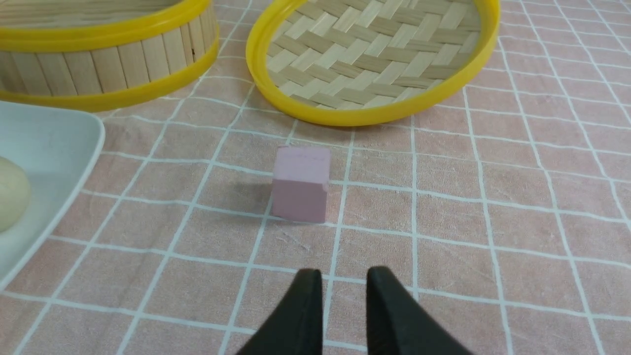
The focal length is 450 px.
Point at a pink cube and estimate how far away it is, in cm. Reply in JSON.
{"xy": [303, 161], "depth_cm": 27.4}
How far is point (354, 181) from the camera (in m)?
0.31
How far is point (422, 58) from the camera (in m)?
0.39
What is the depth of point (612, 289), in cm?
25.8
